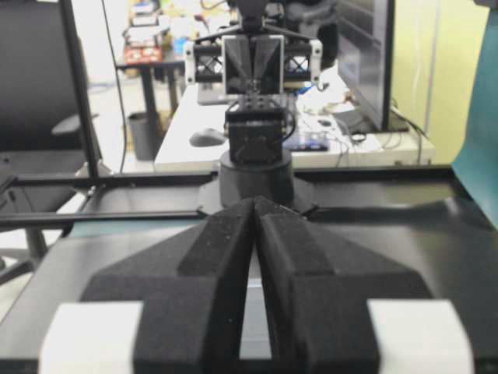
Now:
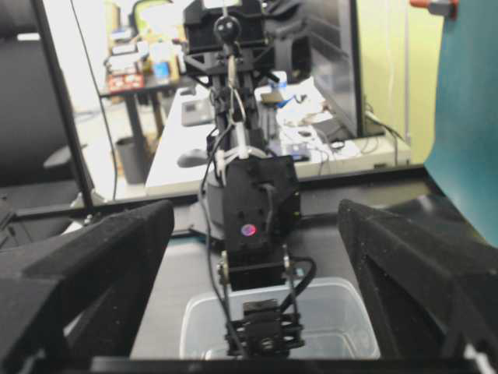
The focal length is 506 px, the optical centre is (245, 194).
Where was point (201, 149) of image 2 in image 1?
[216, 129]
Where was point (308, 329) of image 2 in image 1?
hidden
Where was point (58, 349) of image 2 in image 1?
on the gripper
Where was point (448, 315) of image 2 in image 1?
on the gripper
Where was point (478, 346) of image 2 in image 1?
on the gripper
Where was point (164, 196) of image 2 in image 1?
[173, 174]
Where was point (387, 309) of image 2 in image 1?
on the gripper
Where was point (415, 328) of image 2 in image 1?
on the gripper
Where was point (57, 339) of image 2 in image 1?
on the gripper
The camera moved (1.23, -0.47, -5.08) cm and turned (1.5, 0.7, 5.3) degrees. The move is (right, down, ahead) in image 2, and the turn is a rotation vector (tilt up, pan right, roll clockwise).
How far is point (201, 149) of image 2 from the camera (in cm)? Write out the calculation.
Same point in image 1: (216, 129)
Lens distortion: small
Without the rotation = (216, 129) rotated by (-1.5, -0.7, -5.3) degrees = (205, 146)
Shift in x = 205 - 201 = 4 px, too small to triangulate
Estimated depth ≈ 132.4 cm
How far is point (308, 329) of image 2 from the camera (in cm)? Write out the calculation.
Same point in image 1: hidden, so can't triangulate
Estimated depth ≈ 60.0 cm
